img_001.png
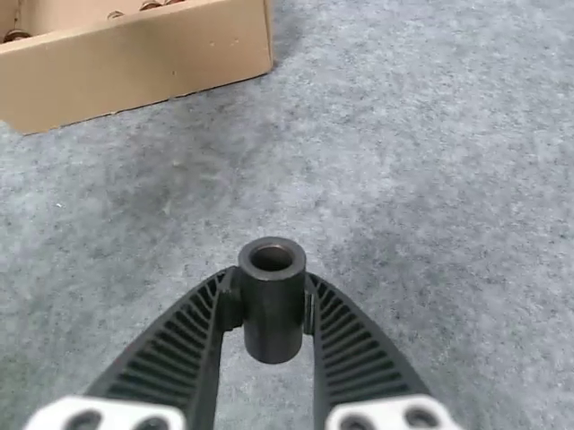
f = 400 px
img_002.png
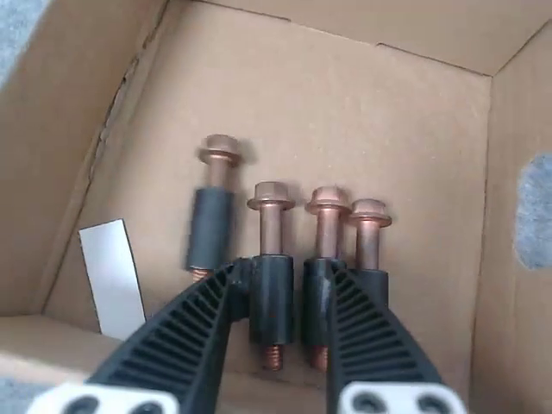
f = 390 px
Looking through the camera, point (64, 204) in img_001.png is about 260 mm away.
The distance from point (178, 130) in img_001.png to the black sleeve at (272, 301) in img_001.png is 204 mm.
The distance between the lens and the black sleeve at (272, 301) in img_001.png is 115 mm.
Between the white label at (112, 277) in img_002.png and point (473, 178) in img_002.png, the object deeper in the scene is point (473, 178) in img_002.png.
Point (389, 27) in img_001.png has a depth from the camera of 323 mm.
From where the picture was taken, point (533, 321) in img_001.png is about 223 mm away.
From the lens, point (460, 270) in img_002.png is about 190 mm away.
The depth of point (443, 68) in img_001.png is 303 mm.
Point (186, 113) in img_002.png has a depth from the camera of 193 mm.
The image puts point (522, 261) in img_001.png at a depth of 238 mm.
